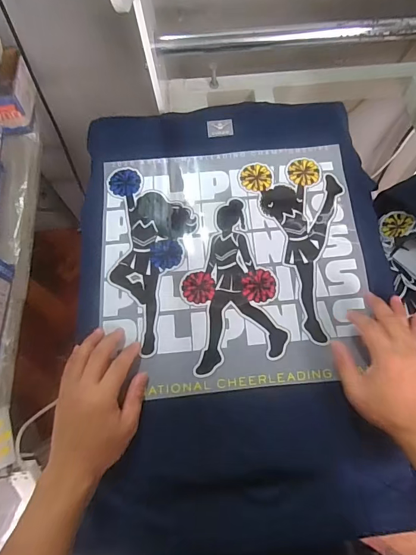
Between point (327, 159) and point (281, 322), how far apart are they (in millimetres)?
266

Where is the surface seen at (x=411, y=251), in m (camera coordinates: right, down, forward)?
(0.310, -0.040, 0.576)

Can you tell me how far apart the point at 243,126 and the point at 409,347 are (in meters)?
0.415

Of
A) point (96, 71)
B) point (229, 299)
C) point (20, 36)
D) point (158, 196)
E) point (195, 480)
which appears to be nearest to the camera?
point (195, 480)

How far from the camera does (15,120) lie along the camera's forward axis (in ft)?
2.472

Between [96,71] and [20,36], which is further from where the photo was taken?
[96,71]

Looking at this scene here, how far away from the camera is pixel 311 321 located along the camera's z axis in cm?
50.3

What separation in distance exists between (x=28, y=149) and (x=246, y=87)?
0.457 m

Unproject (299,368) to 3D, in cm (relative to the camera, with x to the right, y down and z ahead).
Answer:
(11.4, 11.1, 48.7)

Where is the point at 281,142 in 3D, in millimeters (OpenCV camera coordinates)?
(120, -219, 610)

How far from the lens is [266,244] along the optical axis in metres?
0.540

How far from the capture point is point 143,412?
0.472 meters

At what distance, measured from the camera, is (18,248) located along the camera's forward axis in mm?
718

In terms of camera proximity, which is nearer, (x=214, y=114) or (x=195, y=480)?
(x=195, y=480)

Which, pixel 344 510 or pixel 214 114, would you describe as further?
pixel 214 114

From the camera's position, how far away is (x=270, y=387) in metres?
0.477

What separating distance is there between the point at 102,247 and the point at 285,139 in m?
0.334

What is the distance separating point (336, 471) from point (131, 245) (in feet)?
1.245

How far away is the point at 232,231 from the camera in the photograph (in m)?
0.549

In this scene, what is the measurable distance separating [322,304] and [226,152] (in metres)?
0.281

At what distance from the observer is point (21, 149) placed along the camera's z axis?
768 mm

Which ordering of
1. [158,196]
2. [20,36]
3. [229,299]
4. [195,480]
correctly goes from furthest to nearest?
[20,36] > [158,196] > [229,299] > [195,480]

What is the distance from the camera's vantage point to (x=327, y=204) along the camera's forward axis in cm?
55.7
